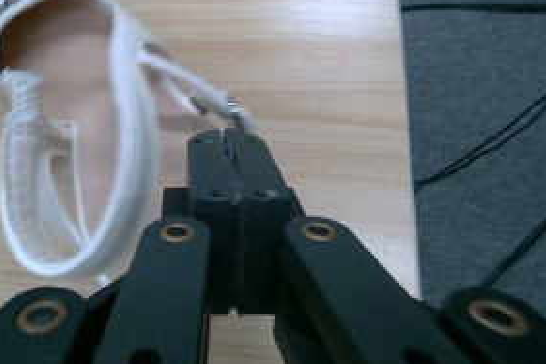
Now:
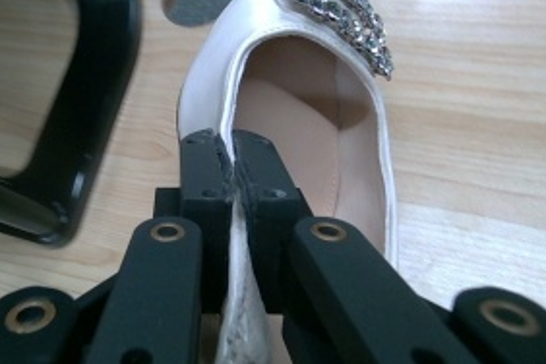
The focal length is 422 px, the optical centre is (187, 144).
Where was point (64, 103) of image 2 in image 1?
out of view
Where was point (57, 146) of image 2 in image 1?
out of view
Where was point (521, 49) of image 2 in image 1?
out of view
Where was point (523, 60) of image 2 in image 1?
out of view
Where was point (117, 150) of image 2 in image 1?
out of view
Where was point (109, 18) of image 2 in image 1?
out of view
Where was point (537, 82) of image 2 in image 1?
[247, 11]
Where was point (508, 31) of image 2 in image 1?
out of view
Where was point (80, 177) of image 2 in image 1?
out of view
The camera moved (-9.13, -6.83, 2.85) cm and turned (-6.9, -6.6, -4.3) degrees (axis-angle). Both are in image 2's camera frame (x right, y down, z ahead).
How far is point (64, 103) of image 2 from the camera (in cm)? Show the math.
Same point in image 1: out of view, so can't triangulate
Estimated depth ≈ 24.0 cm
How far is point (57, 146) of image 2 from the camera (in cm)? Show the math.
Same point in image 1: out of view, so can't triangulate
Estimated depth ≈ 23.0 cm
